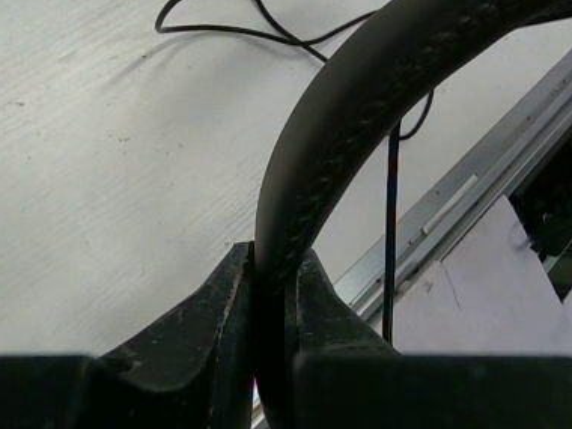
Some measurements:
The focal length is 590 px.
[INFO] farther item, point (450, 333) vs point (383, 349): point (450, 333)
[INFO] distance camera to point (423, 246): 44 centimetres
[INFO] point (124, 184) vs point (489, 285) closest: point (124, 184)
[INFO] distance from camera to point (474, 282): 46 centimetres
